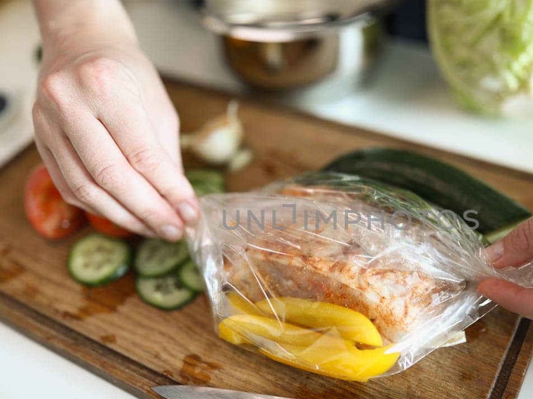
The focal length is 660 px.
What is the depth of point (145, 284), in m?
0.503
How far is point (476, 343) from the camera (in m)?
0.446
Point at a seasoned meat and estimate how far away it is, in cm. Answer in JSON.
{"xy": [345, 266], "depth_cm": 41.8}
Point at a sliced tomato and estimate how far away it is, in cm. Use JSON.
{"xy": [49, 206], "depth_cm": 53.5}
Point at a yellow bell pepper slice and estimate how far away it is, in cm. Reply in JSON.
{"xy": [335, 360], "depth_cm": 41.0}
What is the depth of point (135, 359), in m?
0.462
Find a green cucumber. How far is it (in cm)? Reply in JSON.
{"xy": [435, 185], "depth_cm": 49.4}
